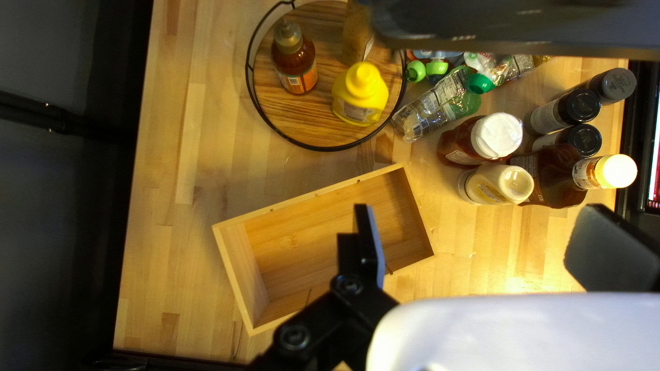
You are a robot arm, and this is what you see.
<question>If an object sitting exactly at the photo's centre swapped places with the cream-colored bottle near (496, 184), which way would that object move, left or right?</question>
<answer>right</answer>
<question>To pass between the cream-colored bottle near (496, 184) and the yellow mustard bottle near (361, 93) without going around either, which side of the yellow mustard bottle near (361, 93) should the fingers skim past, right or left?</question>
<answer>right</answer>
